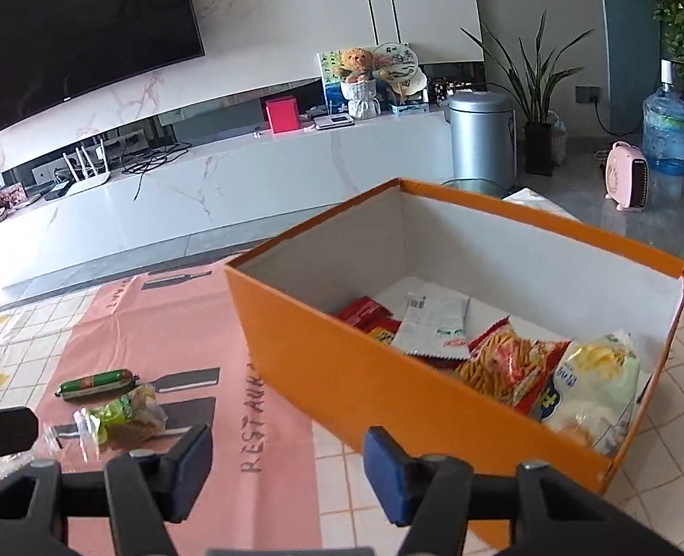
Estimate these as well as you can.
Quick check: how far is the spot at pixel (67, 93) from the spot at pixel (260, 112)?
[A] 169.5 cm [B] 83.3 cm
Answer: B
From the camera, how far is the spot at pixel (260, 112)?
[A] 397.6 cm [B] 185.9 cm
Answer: B
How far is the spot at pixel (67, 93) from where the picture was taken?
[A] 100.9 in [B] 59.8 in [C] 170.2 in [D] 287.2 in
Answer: B
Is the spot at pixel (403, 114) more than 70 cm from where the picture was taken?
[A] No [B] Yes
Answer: B
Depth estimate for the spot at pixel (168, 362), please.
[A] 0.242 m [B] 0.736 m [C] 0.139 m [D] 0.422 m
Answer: D
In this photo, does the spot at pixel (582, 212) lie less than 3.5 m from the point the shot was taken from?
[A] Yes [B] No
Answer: A
